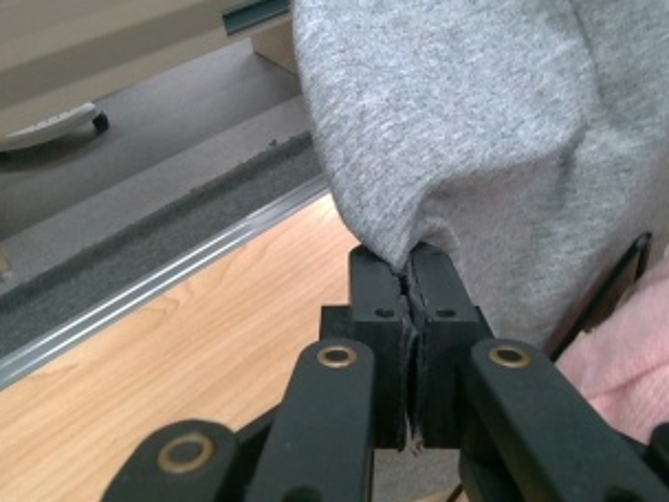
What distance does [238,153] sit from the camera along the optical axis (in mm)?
1485

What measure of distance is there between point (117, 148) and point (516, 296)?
5.361 ft

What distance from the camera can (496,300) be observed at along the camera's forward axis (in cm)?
14.4

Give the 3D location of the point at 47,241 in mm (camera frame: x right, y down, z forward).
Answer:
(-774, -27, 1293)

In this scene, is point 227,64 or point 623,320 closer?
point 623,320

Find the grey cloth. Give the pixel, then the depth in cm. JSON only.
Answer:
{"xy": [494, 144], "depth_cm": 10.7}

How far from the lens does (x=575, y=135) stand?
5.11 inches

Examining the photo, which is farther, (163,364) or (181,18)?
(181,18)

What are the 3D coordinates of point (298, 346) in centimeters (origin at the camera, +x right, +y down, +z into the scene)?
(-2.5, 6.8, 33.7)

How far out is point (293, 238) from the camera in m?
0.410

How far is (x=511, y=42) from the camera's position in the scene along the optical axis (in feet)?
0.426

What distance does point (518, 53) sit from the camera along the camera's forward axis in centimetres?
12.9

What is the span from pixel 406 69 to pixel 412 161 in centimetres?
2.4

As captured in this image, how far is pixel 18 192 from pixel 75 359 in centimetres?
136.2

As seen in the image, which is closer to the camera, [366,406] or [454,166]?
[366,406]

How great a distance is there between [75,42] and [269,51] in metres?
0.897

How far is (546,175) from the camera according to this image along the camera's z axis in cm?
12.7

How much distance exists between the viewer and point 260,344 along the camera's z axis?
34.2 centimetres
